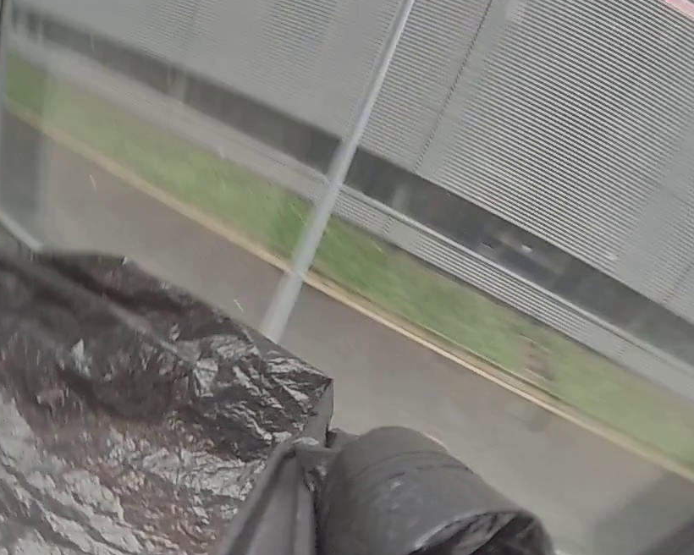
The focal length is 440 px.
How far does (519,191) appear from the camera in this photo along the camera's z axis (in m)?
0.442

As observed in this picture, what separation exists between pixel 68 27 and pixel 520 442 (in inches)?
34.51

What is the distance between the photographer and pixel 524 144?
420 mm

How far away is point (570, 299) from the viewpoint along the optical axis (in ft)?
1.562

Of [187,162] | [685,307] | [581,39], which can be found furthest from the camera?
[187,162]

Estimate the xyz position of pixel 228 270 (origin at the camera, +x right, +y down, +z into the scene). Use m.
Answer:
(-0.163, -0.008, 0.597)

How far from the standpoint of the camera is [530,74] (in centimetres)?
38.9

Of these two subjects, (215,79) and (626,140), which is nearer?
(626,140)

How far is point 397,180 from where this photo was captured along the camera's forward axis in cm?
47.6

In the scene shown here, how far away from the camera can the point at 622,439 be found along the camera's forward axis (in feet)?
1.759

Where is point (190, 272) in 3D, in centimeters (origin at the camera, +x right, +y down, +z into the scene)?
(-22.7, -0.3, 62.1)

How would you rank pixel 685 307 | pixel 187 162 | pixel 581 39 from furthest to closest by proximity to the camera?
pixel 187 162 > pixel 685 307 > pixel 581 39

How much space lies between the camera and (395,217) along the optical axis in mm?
494

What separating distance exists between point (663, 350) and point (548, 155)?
27.8 cm

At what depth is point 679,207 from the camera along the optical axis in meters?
0.398

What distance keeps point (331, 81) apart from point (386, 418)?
0.456m

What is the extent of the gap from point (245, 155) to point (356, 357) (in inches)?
11.83

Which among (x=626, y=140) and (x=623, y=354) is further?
(x=623, y=354)

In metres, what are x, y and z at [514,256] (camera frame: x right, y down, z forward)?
(0.185, -0.020, 0.474)

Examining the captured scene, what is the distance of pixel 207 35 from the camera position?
0.460 metres

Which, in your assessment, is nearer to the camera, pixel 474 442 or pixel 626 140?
pixel 626 140

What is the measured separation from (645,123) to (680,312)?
0.221 m

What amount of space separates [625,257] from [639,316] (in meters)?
0.078
